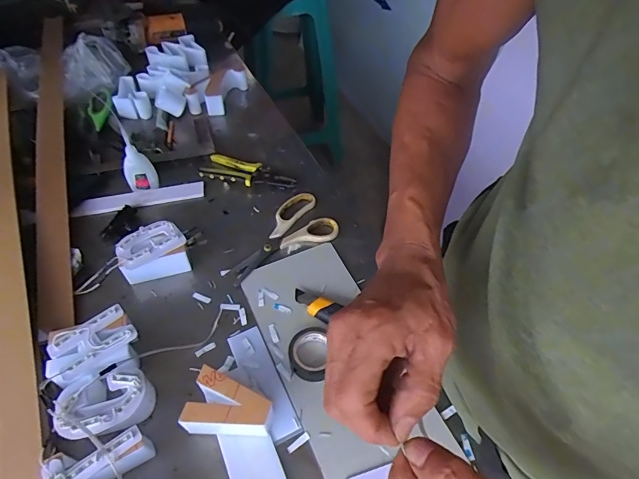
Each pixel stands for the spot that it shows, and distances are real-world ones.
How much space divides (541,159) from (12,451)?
537mm

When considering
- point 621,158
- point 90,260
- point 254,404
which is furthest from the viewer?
point 90,260

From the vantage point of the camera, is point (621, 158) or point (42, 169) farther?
point (42, 169)

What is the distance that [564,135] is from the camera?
21.9 centimetres

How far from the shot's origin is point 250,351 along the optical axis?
1.620ft

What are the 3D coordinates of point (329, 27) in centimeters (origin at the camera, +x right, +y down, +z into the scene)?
(3.5, -78.7, 153.4)

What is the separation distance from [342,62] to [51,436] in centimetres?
159.1

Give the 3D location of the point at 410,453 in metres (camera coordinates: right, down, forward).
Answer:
(0.054, 0.126, 0.243)

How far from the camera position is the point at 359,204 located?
1.85 metres

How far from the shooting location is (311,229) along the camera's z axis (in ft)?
2.00

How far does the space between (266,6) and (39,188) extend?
36.66 inches

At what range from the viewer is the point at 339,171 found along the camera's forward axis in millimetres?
1749

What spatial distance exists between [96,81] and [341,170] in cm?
109.9

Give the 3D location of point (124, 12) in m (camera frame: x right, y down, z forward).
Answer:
(-0.415, -0.484, 0.882)

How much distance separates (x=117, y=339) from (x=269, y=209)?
0.29 meters

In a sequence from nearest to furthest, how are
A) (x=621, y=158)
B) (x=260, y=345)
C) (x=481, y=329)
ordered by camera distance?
(x=621, y=158)
(x=481, y=329)
(x=260, y=345)

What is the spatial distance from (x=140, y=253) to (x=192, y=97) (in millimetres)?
386

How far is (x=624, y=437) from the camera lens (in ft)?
0.78

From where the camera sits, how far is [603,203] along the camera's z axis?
0.20 metres

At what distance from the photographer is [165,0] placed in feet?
3.58

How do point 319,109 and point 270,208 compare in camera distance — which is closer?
point 270,208

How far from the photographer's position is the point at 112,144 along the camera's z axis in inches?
28.69

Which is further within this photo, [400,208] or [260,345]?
[260,345]
